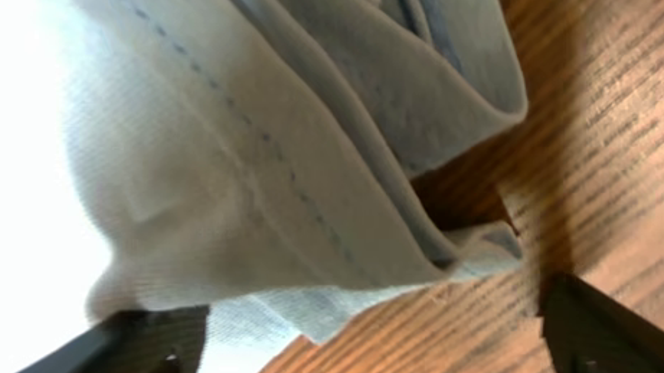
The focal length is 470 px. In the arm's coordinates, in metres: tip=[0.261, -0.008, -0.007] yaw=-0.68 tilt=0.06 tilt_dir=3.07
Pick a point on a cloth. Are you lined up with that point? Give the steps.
Cloth: pixel (268, 36)
Going straight down, the gripper lands at: (373, 299)
Error right in the picture ≈ -0.015 m
Error up in the picture ≈ 0.056 m
Picture right, in the arm's axes = (cos(yaw), sin(yaw)) = (cos(-0.68), sin(-0.68)) = (0.778, -0.629)
Picture up, in the arm's axes = (-sin(yaw), cos(yaw)) = (0.629, 0.778)
Move = error right × picture right + error up × picture up = -0.015 × (0.778, -0.629) + 0.056 × (0.629, 0.778) = (0.024, 0.053) m
Goal = tip + move = (0.261, -0.008) + (0.024, 0.053) = (0.285, 0.045) m
Distance to move = √(0.024² + 0.053²) = 0.058 m
Lined up (within 0.02 m)? 0.058 ≥ 0.02, so no
